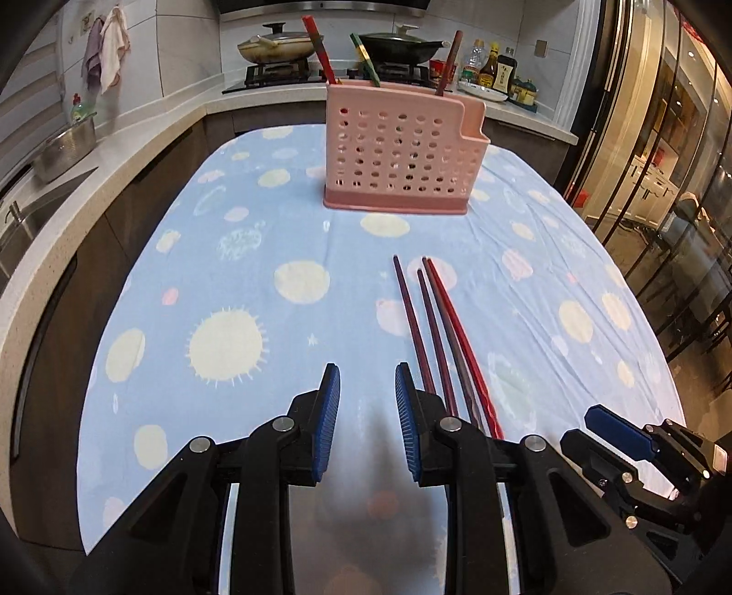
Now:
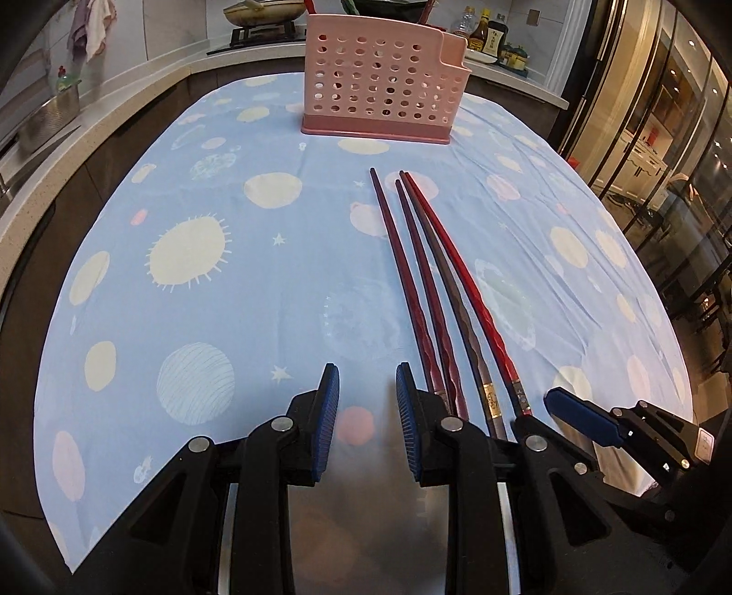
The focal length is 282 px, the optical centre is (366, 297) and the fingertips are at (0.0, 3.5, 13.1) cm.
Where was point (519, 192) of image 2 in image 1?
[531, 266]
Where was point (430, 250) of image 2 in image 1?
[450, 348]
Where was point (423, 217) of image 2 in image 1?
[443, 311]
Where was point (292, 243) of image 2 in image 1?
[325, 345]
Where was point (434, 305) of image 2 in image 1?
[450, 403]
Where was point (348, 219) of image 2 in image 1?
[375, 318]
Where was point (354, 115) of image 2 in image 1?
[376, 191]
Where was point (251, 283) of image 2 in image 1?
[291, 385]
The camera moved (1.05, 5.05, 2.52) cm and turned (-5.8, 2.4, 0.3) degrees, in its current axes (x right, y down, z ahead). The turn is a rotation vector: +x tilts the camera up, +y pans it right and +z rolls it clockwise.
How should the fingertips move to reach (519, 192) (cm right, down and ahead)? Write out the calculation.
Match in image 1: (531, 266)
Lens distortion: too large to triangulate
Estimated depth ≈ 26.4 cm
Right of the camera ≈ 16.9 cm
Down from the camera ≈ -11.6 cm
Offset = (right, down, depth) - fingertips = (16.9, -11.6, 26.4) - (0.0, 3.5, 13.1) = (16.9, -15.1, 13.3) cm
Between the fingers? no
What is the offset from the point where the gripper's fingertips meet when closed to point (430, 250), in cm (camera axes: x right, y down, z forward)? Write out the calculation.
Match in image 1: (450, 348)
Lens distortion: small
Corrected for the turn = (450, 348) rotated by (5.8, -2.4, -0.3) degrees = (436, 318)
Disparity in y = 318 - 250 = 68 px
Pixels from centre = 318 - 297 = 21 px
Depth = (focal length × move down - pixels from centre × move ahead) / disparity = (282 × 5.05 - 21 × 2.52) / 68 = (1424.1 - 52.92) / 68 = 1371.18 / 68 = 20.2 cm
Right of the camera = (x - centre x) × depth / focal length = (430 - 366) × 20.2 / 282 = 4.6 cm
Down from the camera = (y - centre y) × depth / focal length = (250 - 297) × 20.2 / 282 = -3.4 cm
Offset = (right, down, depth) - fingertips = (4.6, -3.4, 20.2) - (0.0, 3.5, 13.1) = (4.6, -6.9, 7.1) cm
Between the fingers? no
